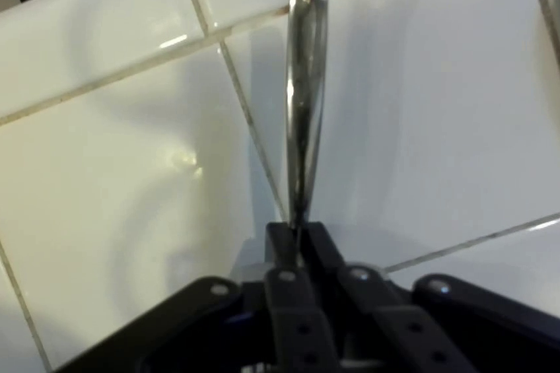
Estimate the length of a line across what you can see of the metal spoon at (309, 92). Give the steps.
True size: about 1.2 cm
Endpoints: (286, 91), (323, 93)
Size in pixels = sqrt((323 - 286)^2 + (93 - 91)^2) = 37 px
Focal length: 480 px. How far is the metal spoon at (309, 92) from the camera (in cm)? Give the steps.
Depth = focal length * true size / size in pixels = 480 * 1.2 / 37 = 15.6 cm
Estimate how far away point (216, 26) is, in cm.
18.2
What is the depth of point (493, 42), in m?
0.176
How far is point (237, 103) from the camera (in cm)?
18.5
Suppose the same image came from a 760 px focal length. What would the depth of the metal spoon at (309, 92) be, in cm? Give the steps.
Depth = focal length * true size / size in pixels = 760 * 1.2 / 37 = 24.6 cm
